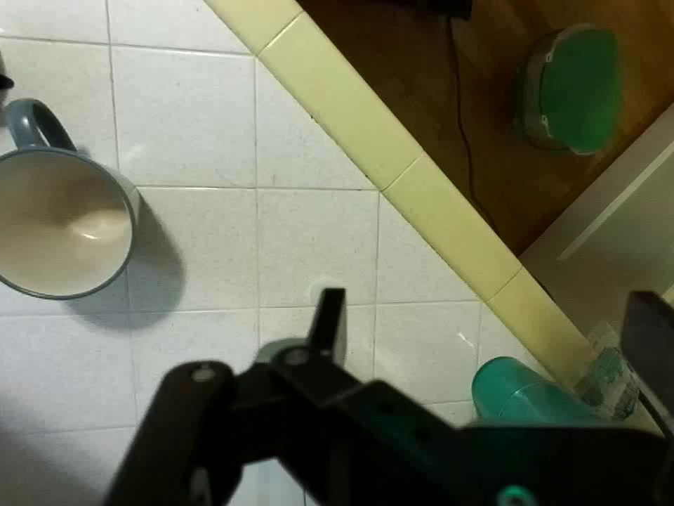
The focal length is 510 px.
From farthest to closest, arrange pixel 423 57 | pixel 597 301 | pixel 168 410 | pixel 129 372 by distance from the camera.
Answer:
pixel 423 57
pixel 597 301
pixel 129 372
pixel 168 410

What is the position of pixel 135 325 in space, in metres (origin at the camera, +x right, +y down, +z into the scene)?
(-0.173, 0.063, 0.467)

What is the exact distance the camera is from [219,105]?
0.435 meters

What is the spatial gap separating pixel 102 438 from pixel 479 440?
0.485 m

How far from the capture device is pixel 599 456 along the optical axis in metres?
0.084

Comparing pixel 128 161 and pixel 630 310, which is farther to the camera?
pixel 128 161

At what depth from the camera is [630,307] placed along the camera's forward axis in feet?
0.490

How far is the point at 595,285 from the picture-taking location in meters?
1.250

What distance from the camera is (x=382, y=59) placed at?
1.419 metres

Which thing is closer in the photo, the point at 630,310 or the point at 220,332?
the point at 630,310

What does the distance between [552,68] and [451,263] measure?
3.503ft

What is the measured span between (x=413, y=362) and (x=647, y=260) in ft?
3.100

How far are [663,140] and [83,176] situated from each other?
159.1cm

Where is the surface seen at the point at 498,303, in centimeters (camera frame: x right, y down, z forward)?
(16.5, 5.2, 51.1)

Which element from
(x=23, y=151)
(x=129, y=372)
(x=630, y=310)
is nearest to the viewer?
(x=630, y=310)

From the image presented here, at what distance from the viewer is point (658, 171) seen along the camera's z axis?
1.380 m

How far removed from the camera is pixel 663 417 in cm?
54.0

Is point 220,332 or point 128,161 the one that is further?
point 220,332

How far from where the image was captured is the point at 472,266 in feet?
1.635

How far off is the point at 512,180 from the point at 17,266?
1428 millimetres

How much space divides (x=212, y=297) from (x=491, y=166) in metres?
1.246

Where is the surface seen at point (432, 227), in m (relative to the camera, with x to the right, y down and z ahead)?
(0.091, -0.024, 0.483)

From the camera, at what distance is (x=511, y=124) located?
1508 mm
